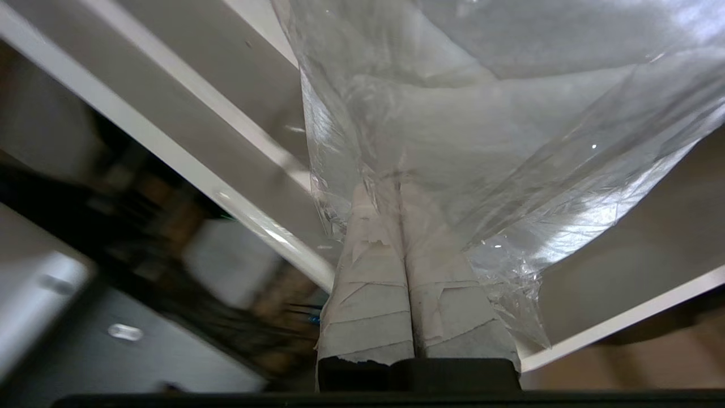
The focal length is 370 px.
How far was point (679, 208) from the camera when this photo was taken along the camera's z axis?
33.6 cm

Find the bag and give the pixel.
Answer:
[481, 114]

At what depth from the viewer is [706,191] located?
32.6 cm
